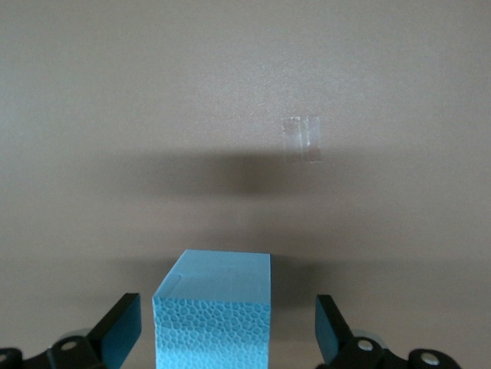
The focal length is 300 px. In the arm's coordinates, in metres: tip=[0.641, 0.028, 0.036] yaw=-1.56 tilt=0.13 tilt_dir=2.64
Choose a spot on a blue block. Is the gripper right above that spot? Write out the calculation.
Blue block: at (213, 308)
Spot straight below the gripper: (229, 300)
Offset right in the image ≈ -0.008 m
Offset up in the image ≈ -0.002 m
Image right, in the arm's axes = (cos(yaw), sin(yaw)) = (cos(-1.56), sin(-1.56)) = (0.011, -1.000)
Image up, in the arm's axes = (-sin(yaw), cos(yaw)) = (1.000, 0.011)
Move = offset right × image right + offset up × image up = -0.008 × (0.011, -1.000) + (-0.002) × (1.000, 0.011) = (-0.002, 0.008) m
Target = tip + move = (0.641, 0.028) + (-0.002, 0.008) = (0.639, 0.036) m
Length of the move = √((-0.002)² + 0.008²) = 0.008 m
Lined up (within 0.02 m)? 0.008 < 0.02, so yes
